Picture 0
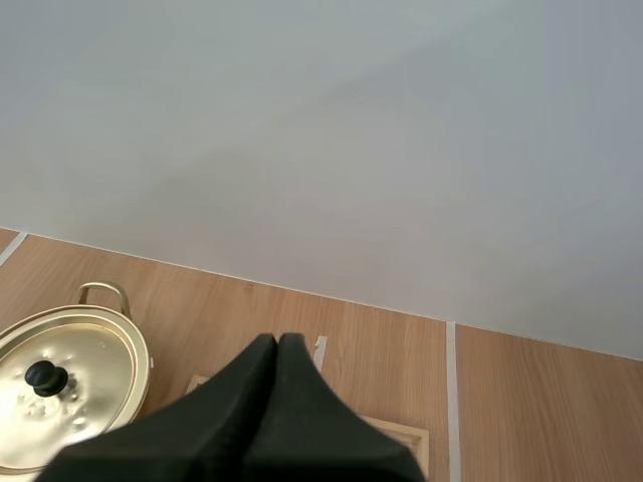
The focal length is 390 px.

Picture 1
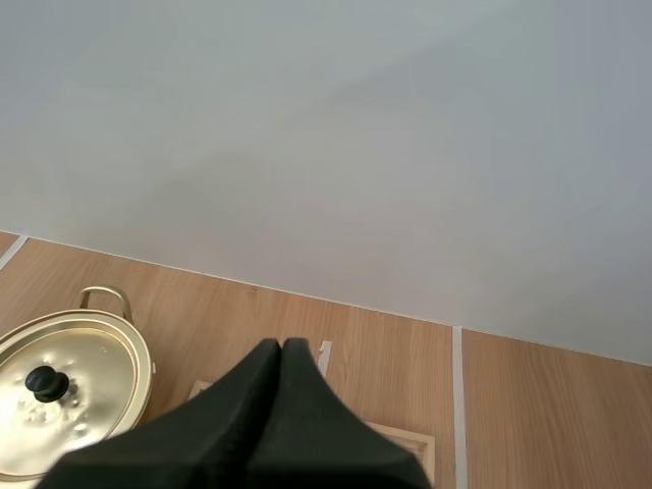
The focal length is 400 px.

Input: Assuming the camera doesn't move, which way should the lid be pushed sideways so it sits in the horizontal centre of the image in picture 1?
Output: Right.
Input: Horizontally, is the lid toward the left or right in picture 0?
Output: Left.
